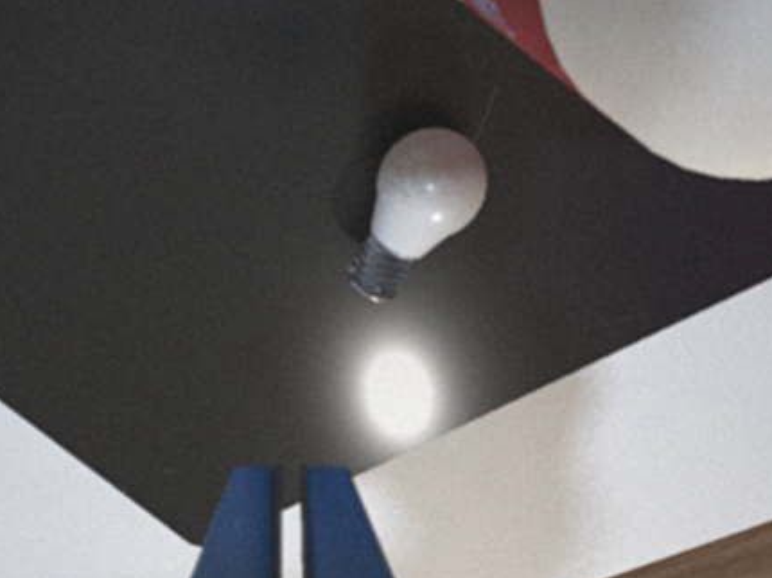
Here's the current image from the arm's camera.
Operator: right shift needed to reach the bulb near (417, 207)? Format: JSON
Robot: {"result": true}
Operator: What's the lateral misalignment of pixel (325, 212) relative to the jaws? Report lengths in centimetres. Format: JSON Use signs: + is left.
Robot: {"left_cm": -1}
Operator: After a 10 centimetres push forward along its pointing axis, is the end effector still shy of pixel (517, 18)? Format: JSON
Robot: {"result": false}
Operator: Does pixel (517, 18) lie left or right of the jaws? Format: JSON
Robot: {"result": "right"}
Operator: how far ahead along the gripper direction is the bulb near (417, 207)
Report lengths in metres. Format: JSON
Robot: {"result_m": 0.10}
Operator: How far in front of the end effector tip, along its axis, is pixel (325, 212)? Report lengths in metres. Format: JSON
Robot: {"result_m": 0.12}
